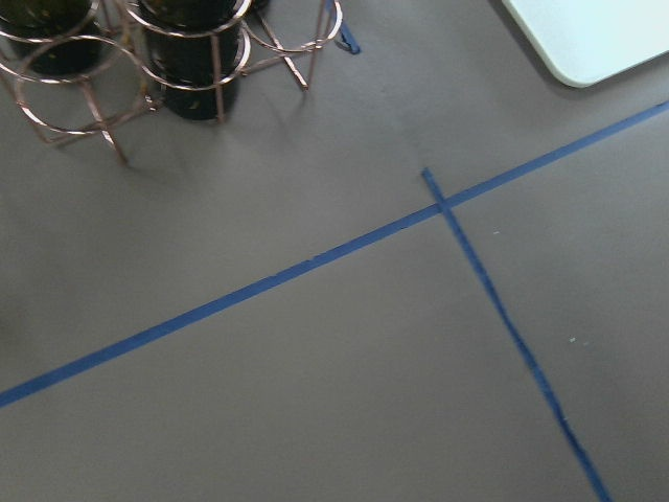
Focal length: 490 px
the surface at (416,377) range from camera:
392 millimeters
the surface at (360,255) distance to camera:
414 millimeters
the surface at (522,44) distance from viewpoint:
527 millimeters
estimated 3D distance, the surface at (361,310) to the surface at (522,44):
352 millimeters
